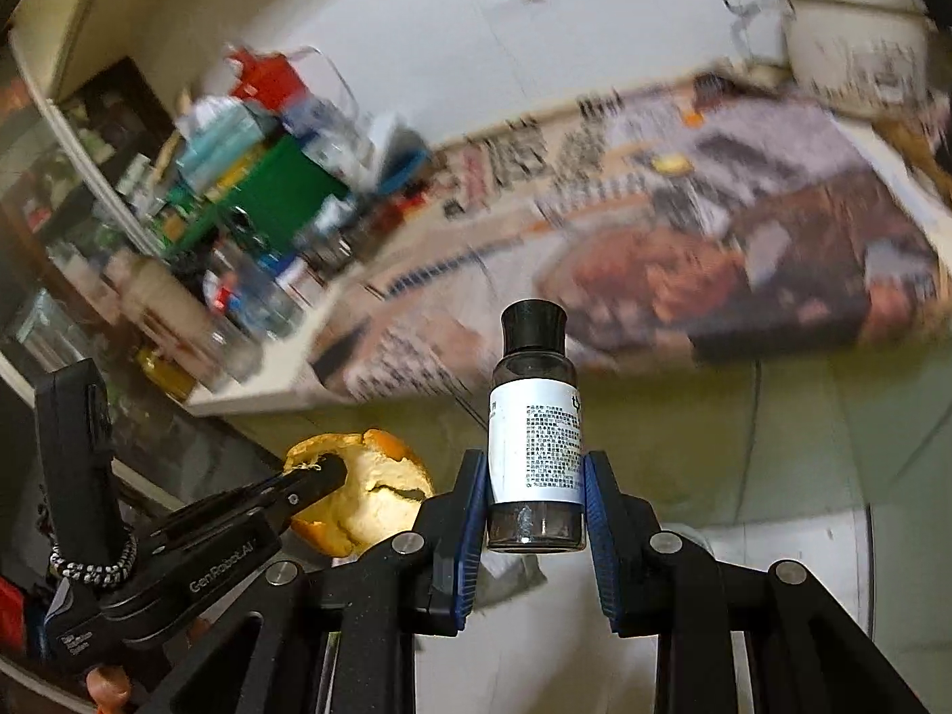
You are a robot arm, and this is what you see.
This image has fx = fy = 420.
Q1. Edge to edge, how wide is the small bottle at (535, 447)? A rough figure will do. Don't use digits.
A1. one inch

